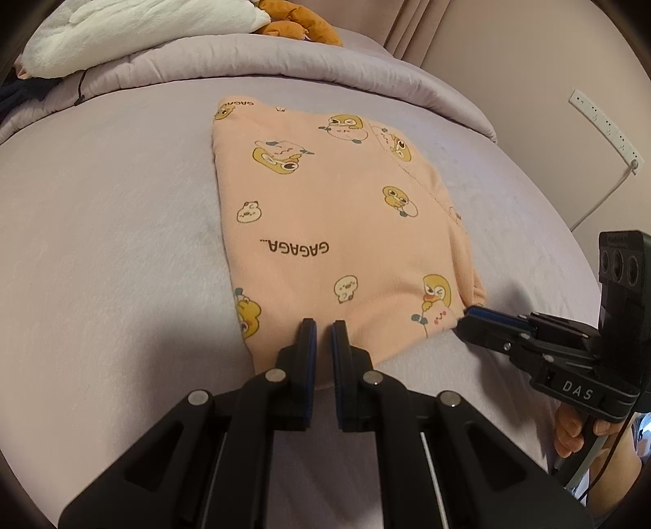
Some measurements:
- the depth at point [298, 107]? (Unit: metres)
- I'd estimate 0.278 metres.
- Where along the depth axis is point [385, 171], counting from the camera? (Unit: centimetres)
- Roughly 17.4 centimetres.
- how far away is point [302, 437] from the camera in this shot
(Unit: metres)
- Somewhere near 0.088 metres.
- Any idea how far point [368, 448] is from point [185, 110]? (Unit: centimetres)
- It's about 34.9 centimetres.
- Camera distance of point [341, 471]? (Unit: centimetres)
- It's about 8.2 centimetres away.
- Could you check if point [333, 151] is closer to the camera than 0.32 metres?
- Yes.
